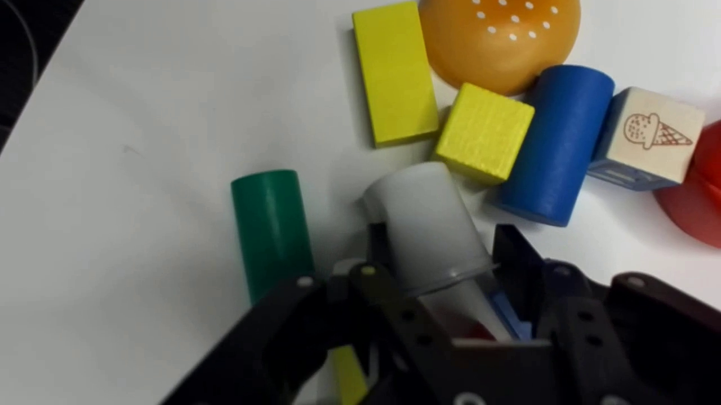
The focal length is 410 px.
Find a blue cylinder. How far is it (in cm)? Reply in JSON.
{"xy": [555, 147], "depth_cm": 16.8}
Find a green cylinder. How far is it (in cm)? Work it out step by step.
Pixel: (270, 230)
Edges: (239, 242), (307, 229)
Size in the image = √((307 − 239)² + (242 − 229)²) = 69 px
Real size ≈ 2.8 cm
Depth = focal length × real size / size in the image = 410 × 2.8 / 69 = 16.6 cm
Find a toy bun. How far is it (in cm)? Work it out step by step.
Pixel: (501, 39)
Edges: (426, 47), (572, 47)
Size in the image = 572 − 426 = 146 px
Real size ≈ 6.6 cm
Depth = focal length × real size / size in the image = 410 × 6.6 / 146 = 18.5 cm
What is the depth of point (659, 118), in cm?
16.6
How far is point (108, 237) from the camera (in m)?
0.196
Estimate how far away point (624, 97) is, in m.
0.169
